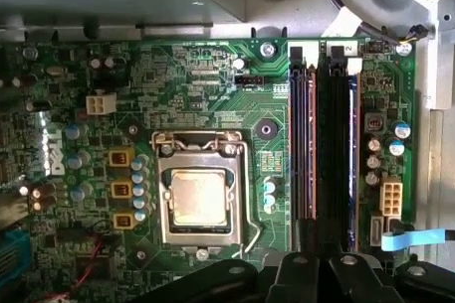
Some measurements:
Operator: How much is the width of the silver square processor? No need to be exact.
Robot: Approximately 1 inch.
Operator: Could you tell me how far apart the silver square processor at (x=199, y=200) and the green motherboard at (x=111, y=112) really are? No need to be exact.
Robot: Around 3 inches.
Operator: What's the range from the camera to the silver square processor? No need to be exact.
Robot: The silver square processor sits about 9 inches away.
